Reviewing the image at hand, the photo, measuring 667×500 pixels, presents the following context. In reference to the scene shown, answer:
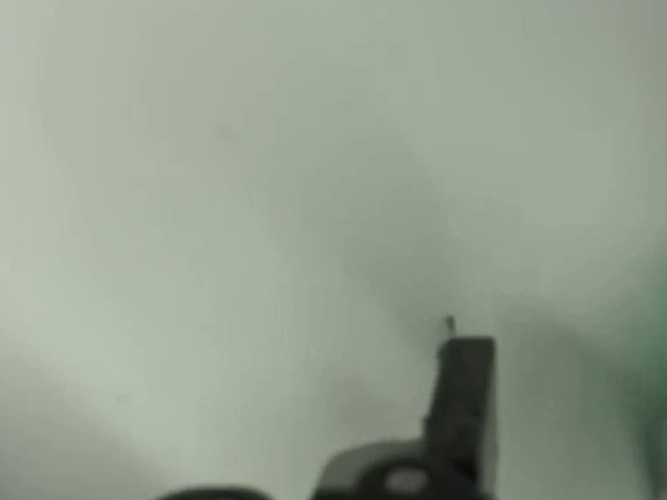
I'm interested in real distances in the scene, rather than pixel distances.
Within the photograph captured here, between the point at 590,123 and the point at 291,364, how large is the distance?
2.42 inches

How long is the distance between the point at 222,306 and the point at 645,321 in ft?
0.223

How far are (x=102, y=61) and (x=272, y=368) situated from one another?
5.4cm

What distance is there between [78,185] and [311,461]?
2.20 inches

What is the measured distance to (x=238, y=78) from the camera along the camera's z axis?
178 millimetres

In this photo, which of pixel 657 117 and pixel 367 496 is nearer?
pixel 367 496

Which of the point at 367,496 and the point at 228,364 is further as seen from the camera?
the point at 228,364

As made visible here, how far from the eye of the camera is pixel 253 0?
0.177m

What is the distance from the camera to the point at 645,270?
17.7 cm

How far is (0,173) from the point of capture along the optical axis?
0.180 meters

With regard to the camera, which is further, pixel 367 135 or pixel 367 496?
pixel 367 135

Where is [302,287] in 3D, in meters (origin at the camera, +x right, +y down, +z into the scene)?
(-0.004, 0.006, 0.180)

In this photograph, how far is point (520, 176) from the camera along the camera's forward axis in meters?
0.177

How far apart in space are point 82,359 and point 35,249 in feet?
0.060

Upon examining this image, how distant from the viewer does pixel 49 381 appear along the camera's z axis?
7.19 inches

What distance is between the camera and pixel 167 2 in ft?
0.581

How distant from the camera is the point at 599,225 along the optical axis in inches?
6.96

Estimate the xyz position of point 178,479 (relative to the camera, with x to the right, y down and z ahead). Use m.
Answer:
(-0.024, 0.036, 0.183)

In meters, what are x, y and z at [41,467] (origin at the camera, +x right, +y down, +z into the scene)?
(-0.044, 0.034, 0.184)

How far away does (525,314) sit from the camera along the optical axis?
0.179 meters

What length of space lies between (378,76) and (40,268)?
0.059 meters
